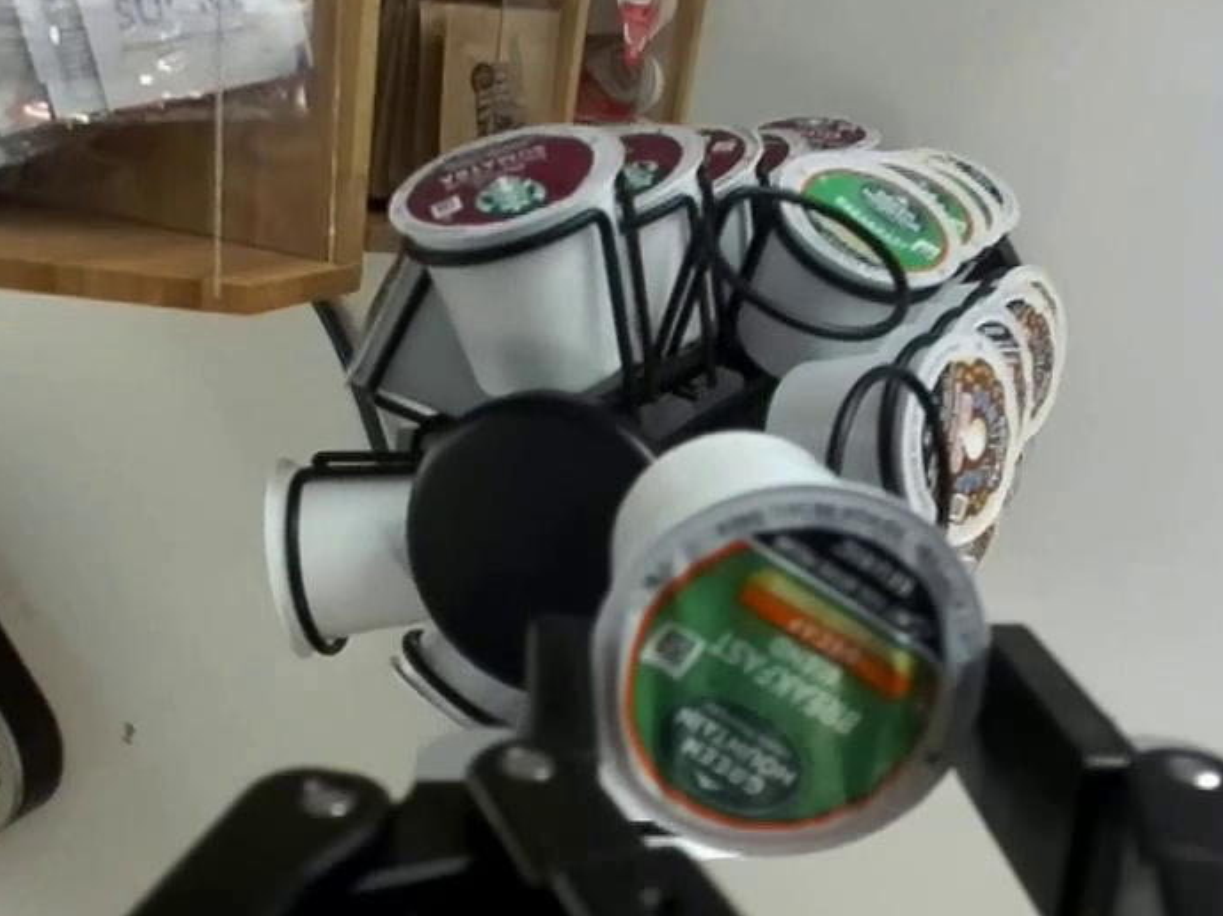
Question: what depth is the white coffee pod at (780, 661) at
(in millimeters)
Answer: 160

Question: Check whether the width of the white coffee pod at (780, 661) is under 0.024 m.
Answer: no

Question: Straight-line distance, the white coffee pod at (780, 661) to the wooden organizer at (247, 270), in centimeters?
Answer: 22.2

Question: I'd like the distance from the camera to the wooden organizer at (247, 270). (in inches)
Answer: 13.2

